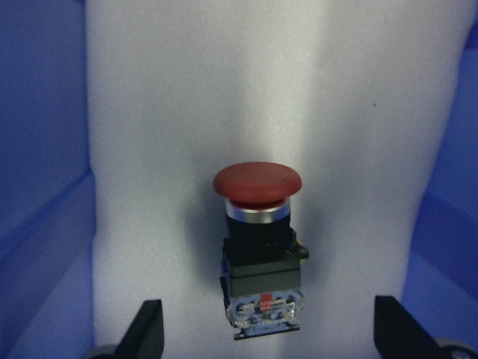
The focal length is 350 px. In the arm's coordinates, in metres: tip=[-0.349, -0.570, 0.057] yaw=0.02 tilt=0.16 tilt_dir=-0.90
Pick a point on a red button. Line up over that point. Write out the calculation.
Red button: at (252, 185)
Going straight down, the gripper lands at: (265, 304)
Gap right in the picture ~ -0.005 m
Gap up in the picture ~ 0.057 m
Picture right, in the arm's axes = (cos(yaw), sin(yaw)) = (cos(0.02), sin(0.02)) = (1.000, 0.020)
Picture up, in the arm's axes = (-sin(yaw), cos(yaw)) = (-0.020, 1.000)
Move = gap right * picture right + gap up * picture up = -0.005 * (1.000, 0.020) + 0.057 * (-0.020, 1.000) = (-0.006, 0.057) m
New position = tip + move = (-0.349, -0.570) + (-0.006, 0.057) = (-0.355, -0.513) m
Length of the move = sqrt((-0.006)**2 + 0.057**2) = 0.057 m
Lined up before moving (within 0.02 m)? 0.057 >= 0.02, so no
